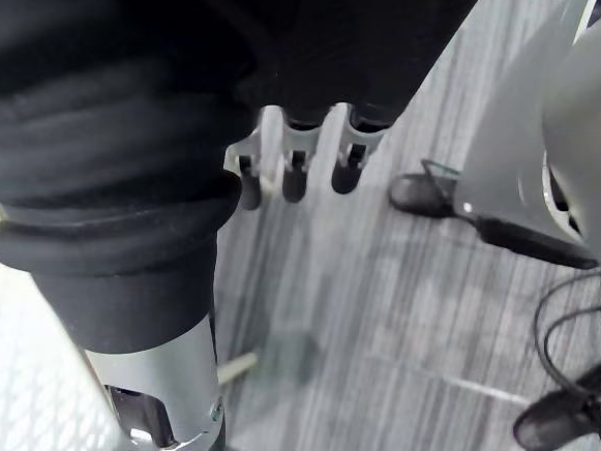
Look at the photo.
What is the depth separation between the spot at (102, 352) and the spot at (407, 124), the farther of the two? Report lengths in millimetres. No need to be exact. Reply in plain English. Answer: The spot at (407, 124) is 536 mm farther back.
I'd like to know the distance between the spot at (74, 264) and the spot at (102, 352). Report lengths in millimetres. No need to be exact. Reply in plain English. Answer: 24 mm
Checking: how far is the spot at (196, 382) from my camera right now? Report lengths in millimetres. No need to be exact. Reply in plain English. Answer: It's roughly 73 mm from the lens.
Determine whether the spot at (74, 264) or the spot at (387, 293) is closer to the camera. Reply in plain English. Answer: The spot at (74, 264) is closer to the camera.
Range to the spot at (213, 218)? Report lengths in millimetres. No need to be exact. Reply in plain English. Answer: Looks like 60 mm.
From the camera, how far is the spot at (446, 73)? Report lengths in millimetres. No need to be exact. Reply in plain English. Answer: Approximately 591 mm.
Please compute the straight-line distance between the spot at (387, 293) and the spot at (196, 382). Report lengths in millimetres. No need to be exact. Reply in plain English. Answer: Close to 554 mm.
